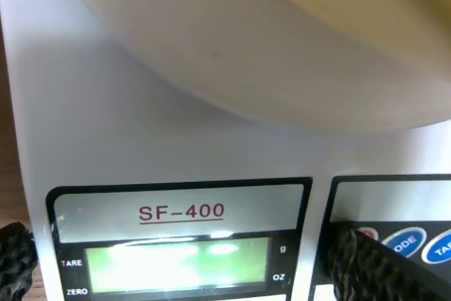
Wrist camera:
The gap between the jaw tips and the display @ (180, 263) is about 6 mm.
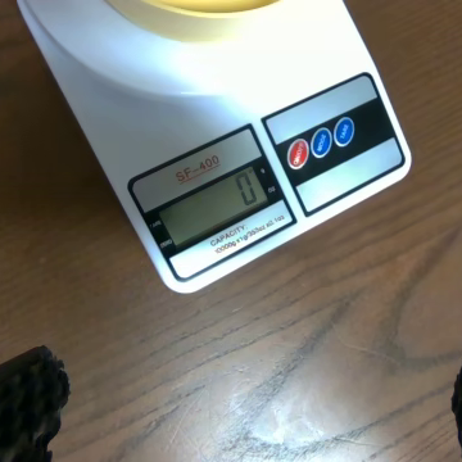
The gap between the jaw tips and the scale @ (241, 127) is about 141 mm.
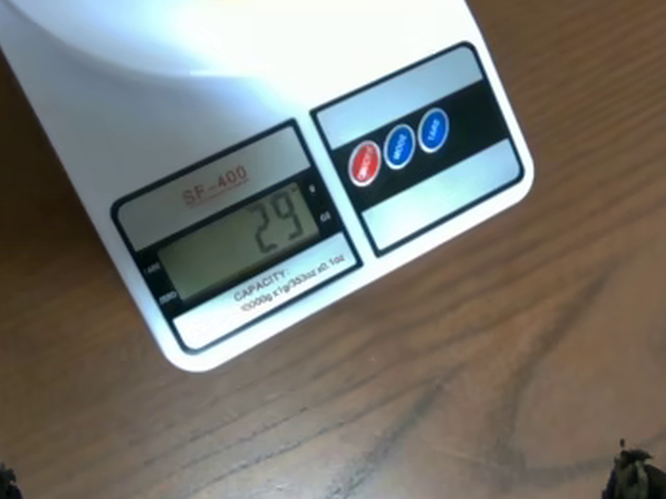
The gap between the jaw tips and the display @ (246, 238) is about 122 mm.
